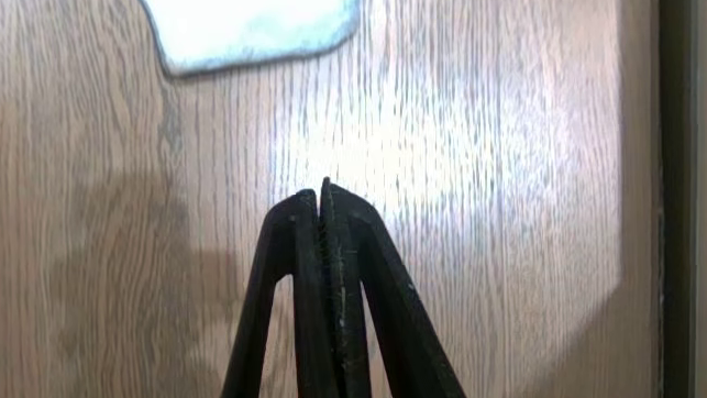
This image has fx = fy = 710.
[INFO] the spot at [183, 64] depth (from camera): 53.0 cm
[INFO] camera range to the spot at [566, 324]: 59.9 cm
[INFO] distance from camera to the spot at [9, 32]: 53.3 cm
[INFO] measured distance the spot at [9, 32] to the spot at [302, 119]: 24.3 cm
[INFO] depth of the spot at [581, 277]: 60.0 cm
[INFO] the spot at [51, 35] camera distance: 53.8 cm
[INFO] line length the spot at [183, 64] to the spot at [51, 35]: 11.3 cm
